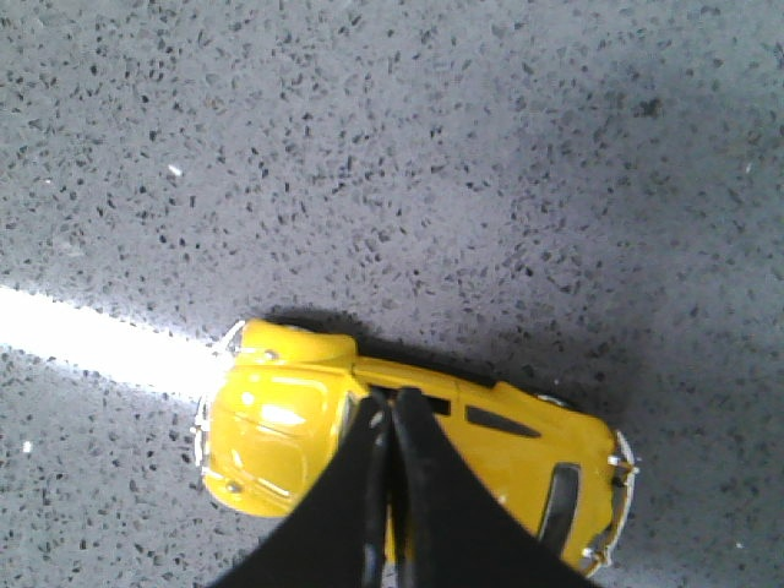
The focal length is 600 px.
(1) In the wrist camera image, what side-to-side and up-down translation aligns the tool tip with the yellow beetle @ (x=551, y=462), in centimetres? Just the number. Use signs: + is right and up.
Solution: (3.5, -1.6)
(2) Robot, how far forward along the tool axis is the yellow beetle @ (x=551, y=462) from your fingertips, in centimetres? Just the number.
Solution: 1.5
